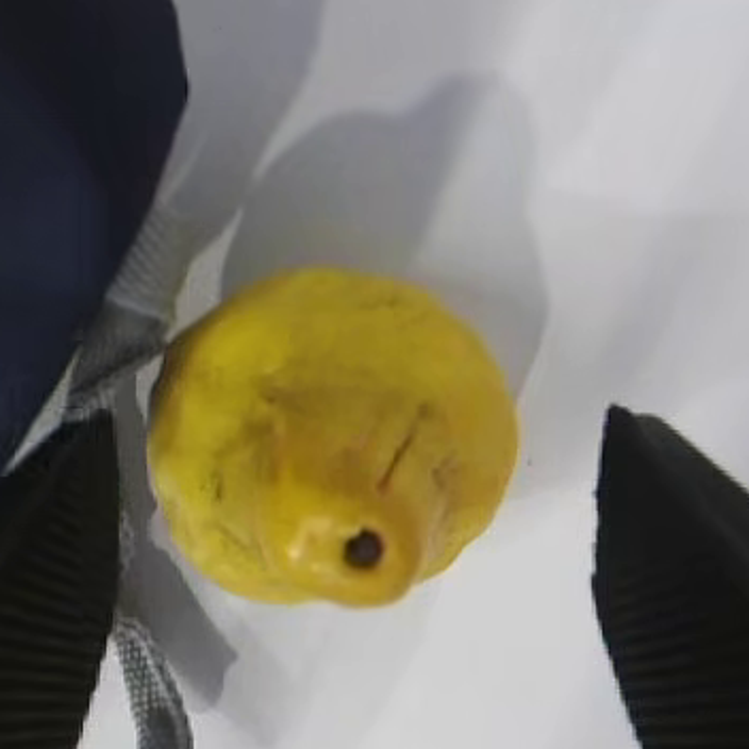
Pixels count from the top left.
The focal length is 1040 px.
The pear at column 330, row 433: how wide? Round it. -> 8 centimeters wide.
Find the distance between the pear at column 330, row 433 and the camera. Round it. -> 20 centimeters.
